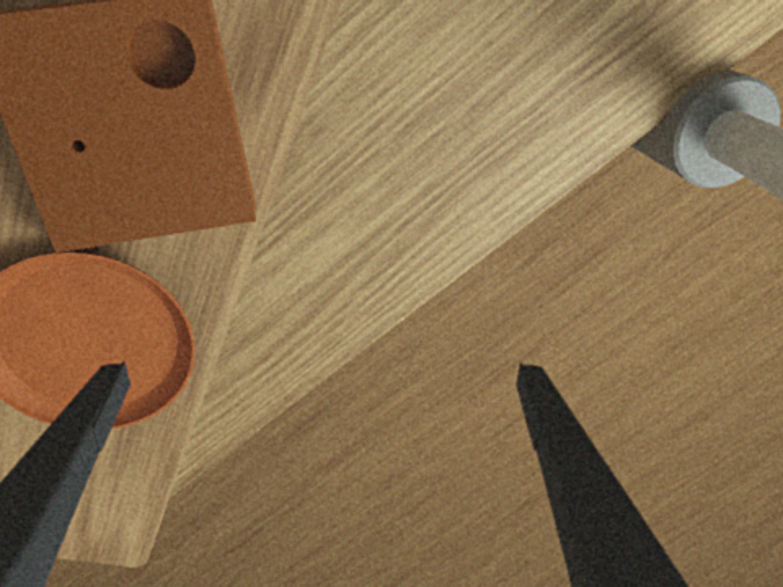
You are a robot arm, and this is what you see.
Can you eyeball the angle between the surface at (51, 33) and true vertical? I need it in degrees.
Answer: 90
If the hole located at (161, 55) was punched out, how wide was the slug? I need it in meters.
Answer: 0.042
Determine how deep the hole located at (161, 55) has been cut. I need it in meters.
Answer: 0.017
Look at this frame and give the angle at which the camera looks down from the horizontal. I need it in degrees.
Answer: 59
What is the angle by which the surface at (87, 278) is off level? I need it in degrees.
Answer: 0
